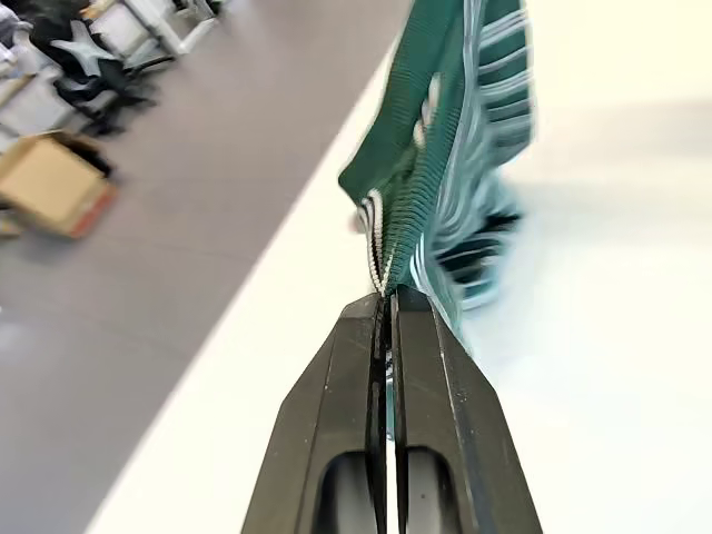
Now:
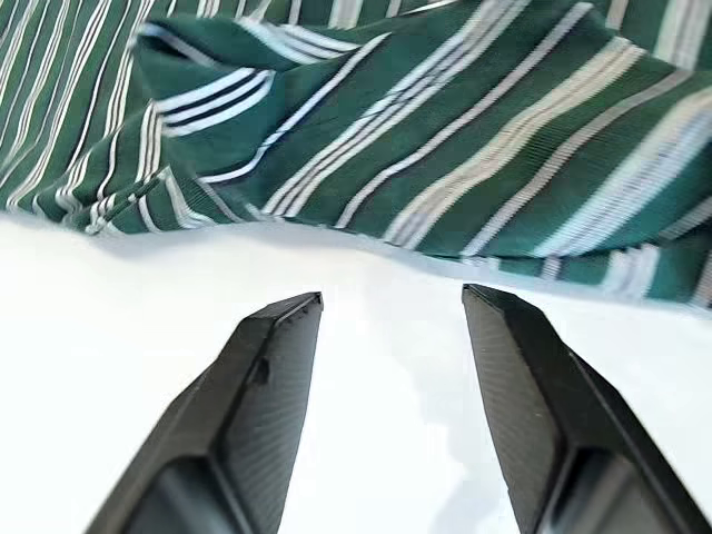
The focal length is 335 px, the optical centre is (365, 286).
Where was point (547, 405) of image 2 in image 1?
on the gripper
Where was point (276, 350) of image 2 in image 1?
on the gripper
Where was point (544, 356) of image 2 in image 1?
on the gripper
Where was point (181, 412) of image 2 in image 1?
on the gripper
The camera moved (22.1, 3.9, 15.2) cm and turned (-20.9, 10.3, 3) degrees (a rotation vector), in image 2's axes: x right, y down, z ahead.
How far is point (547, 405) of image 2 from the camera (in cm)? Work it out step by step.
Same point in image 1: it moves with the camera, so can't triangulate
Depth by eye ≈ 5.6 cm
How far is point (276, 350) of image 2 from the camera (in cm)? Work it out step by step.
Same point in image 1: it moves with the camera, so can't triangulate
Depth by eye ≈ 6.7 cm
